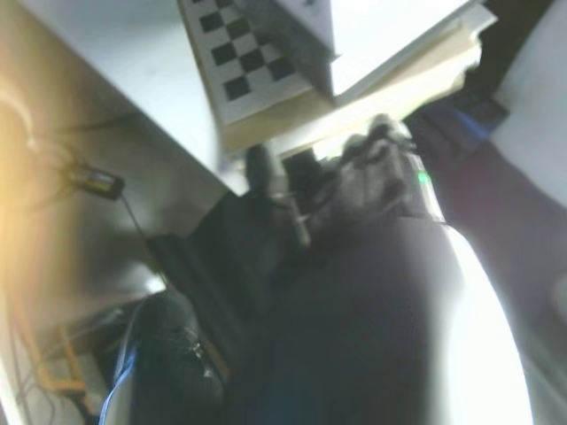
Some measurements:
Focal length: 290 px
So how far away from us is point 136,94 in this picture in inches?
15.0 inches
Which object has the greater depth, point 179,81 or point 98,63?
point 179,81
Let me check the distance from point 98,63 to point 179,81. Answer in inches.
3.9 inches
